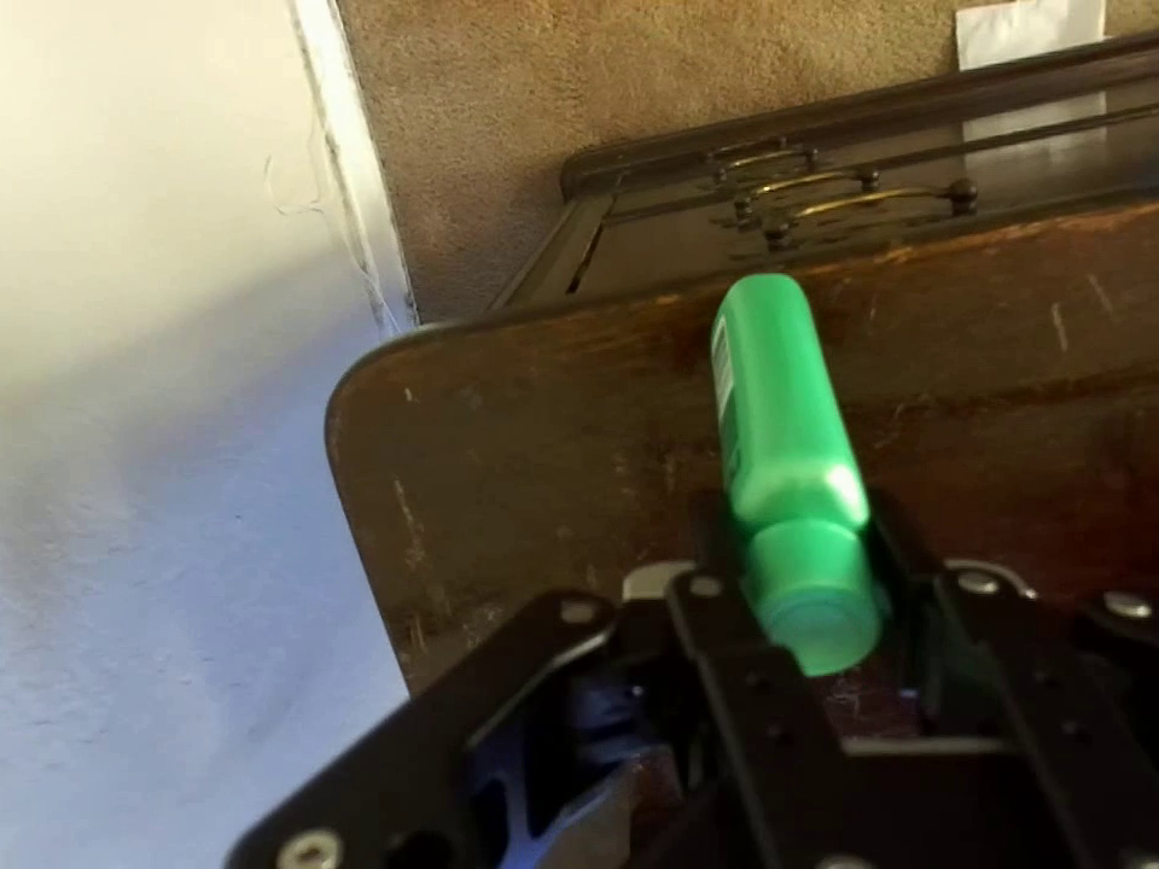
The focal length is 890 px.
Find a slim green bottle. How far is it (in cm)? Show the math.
Pixel: (781, 398)
Edge pixels: (725, 489), (856, 461)
Size in the image = sqrt((856 - 725)^2 + (489 - 461)^2) = 134 px
Real size: about 2.4 cm
Depth = focal length * real size / size in the image = 890 * 2.4 / 134 = 15.9 cm
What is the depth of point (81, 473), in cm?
47.9
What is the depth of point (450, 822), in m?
0.085
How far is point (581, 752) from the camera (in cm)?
12.0
